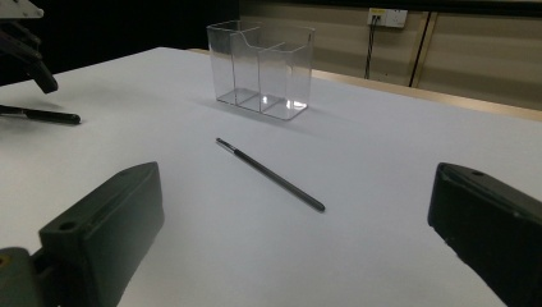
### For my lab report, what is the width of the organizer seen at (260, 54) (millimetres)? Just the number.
132

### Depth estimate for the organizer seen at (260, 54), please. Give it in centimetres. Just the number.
31.9

